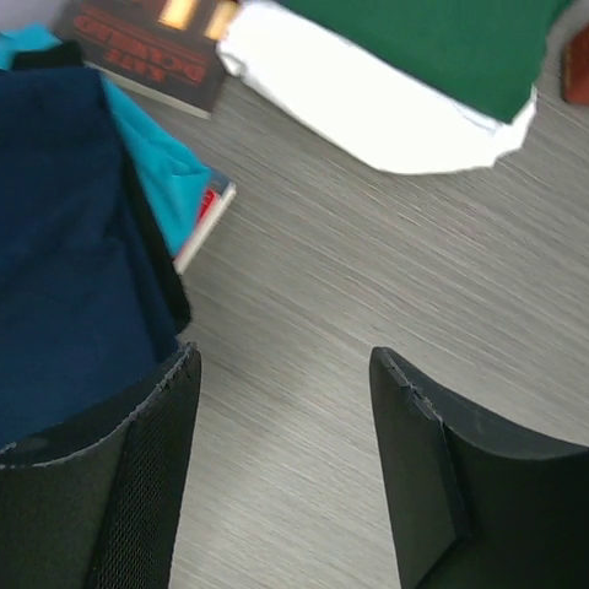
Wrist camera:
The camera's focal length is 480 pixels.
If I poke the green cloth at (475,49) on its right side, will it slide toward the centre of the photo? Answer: Yes
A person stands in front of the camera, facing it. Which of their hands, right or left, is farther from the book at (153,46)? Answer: Left
